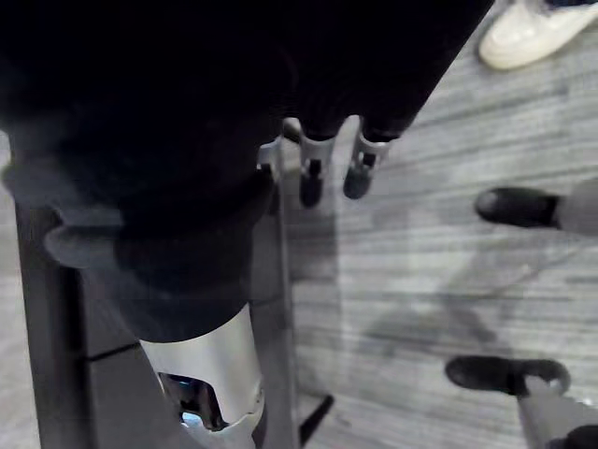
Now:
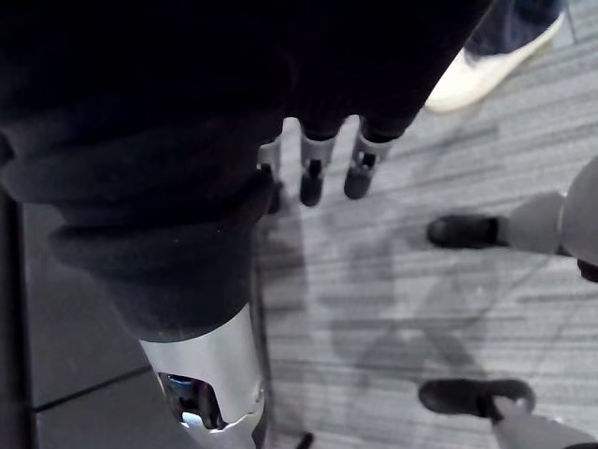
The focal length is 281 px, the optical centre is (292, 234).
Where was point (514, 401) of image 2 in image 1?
[547, 382]
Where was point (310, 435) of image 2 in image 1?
[331, 397]
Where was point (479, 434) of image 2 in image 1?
[505, 410]
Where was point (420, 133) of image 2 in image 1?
[477, 92]
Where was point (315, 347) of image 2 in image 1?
[341, 316]
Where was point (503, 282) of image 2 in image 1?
[551, 260]
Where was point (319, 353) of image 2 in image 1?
[345, 321]
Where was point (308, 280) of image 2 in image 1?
[339, 249]
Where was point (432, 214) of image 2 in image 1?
[483, 183]
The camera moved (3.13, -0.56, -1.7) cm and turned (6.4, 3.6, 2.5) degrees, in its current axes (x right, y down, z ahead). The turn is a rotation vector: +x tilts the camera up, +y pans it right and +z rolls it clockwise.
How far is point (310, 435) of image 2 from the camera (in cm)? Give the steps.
Match in image 1: (331, 397)
Lens distortion: small
With the camera's turn undone = (331, 397) rotated by (-6.4, -3.6, -2.5) degrees = (324, 439)
Parallax in x = 324 − 310 = 14 px
Pixels from centre = 324 − 292 = 32 px
Depth = (focal length × move right − pixels from centre × move ahead) ÷ parallax = (281 × 3.13 − 32 × (-1.7)) ÷ 14 = (879.53 − (-54.4)) ÷ 14 = 933.93 ÷ 14 = 66.7 cm
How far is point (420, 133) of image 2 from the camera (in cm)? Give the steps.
Match in image 1: (477, 92)
Lens distortion: small
With the camera's turn undone = (477, 92) rotated by (-6.4, -3.6, -2.5) degrees = (440, 127)
Parallax in x = 440 − 420 = 20 px
Pixels from centre = 440 − 292 = 148 px
Depth = (focal length × move right − pixels from centre × move ahead) ÷ parallax = (281 × 3.13 − 148 × (-1.7)) ÷ 20 = (879.53 − (-251.6)) ÷ 20 = 1131.13 ÷ 20 = 56.6 cm
